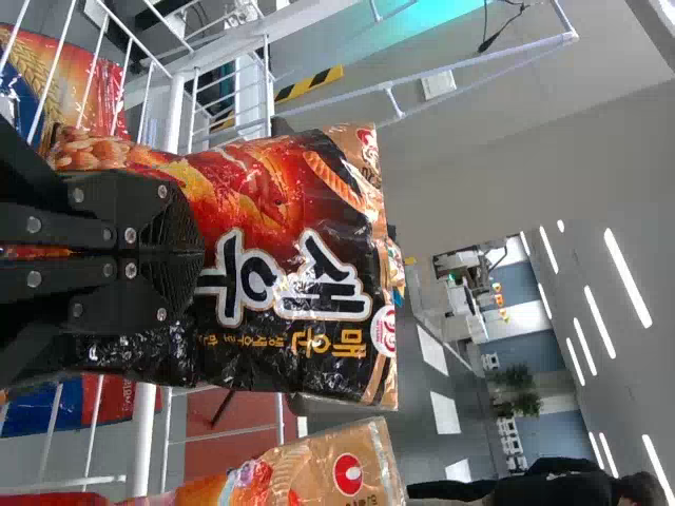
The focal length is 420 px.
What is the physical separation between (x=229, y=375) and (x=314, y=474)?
2.23 inches

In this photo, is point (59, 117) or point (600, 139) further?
point (600, 139)

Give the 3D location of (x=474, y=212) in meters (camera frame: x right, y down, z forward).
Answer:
(0.558, -0.162, 1.760)

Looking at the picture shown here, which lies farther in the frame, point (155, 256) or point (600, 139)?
point (600, 139)

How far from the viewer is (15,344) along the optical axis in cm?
9.5

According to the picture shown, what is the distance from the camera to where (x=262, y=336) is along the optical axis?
7.24 inches

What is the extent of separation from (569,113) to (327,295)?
4.859ft

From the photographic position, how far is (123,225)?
0.400 feet

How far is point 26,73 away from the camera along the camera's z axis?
0.906 feet

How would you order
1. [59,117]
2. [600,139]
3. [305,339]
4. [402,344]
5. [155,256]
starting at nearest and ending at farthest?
[155,256]
[305,339]
[59,117]
[600,139]
[402,344]

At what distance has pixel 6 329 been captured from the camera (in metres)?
0.097

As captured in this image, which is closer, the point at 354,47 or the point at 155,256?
the point at 155,256

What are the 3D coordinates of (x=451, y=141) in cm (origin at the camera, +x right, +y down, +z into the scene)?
(40.0, -39.8, 151.2)

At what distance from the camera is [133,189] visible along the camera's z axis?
0.414 ft

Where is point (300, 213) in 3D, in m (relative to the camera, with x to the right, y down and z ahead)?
(-0.020, -0.018, 0.201)

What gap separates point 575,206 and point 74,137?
1.912 meters

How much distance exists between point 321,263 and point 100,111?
0.233 meters

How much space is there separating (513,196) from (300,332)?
1.685 metres

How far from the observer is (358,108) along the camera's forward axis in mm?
1660

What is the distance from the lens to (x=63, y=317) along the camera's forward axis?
0.105 m

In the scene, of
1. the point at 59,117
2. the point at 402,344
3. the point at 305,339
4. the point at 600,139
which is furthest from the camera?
the point at 402,344

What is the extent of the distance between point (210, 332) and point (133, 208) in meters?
0.079

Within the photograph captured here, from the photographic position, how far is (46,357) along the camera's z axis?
176 millimetres
